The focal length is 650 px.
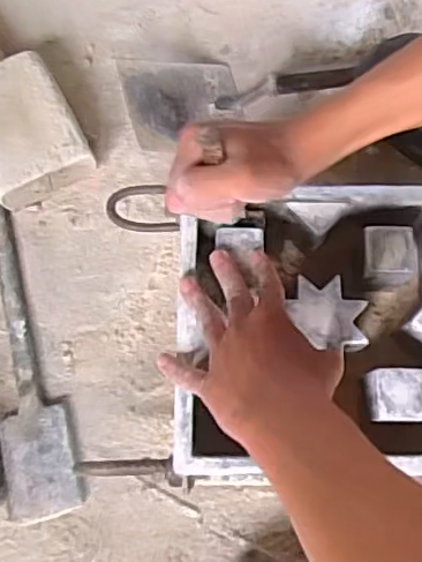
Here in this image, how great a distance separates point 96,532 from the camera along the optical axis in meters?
0.620

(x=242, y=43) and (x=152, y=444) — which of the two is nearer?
(x=152, y=444)

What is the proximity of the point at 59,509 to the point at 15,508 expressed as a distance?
4.0cm

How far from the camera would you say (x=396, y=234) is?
52.9 cm

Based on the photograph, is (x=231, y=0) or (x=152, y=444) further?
(x=231, y=0)

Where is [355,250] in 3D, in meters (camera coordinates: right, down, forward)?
(0.135, -0.029, 0.604)

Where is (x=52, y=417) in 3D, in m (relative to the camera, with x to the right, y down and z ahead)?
(-0.148, 0.126, 0.638)

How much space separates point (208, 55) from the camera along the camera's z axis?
2.323 feet

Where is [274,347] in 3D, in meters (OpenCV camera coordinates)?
(0.042, 0.042, 0.424)

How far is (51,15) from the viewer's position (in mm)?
732

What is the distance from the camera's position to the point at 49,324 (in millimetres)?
665

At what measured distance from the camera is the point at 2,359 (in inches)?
26.24

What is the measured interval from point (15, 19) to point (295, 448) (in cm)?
61.3

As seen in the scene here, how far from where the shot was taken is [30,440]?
0.636 meters

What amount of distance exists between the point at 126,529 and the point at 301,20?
0.554 m

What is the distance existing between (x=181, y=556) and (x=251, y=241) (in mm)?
295

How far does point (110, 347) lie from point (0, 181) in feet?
0.638

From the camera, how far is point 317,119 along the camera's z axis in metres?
0.415

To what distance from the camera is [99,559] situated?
61.5 cm

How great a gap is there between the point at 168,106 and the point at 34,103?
0.453 ft
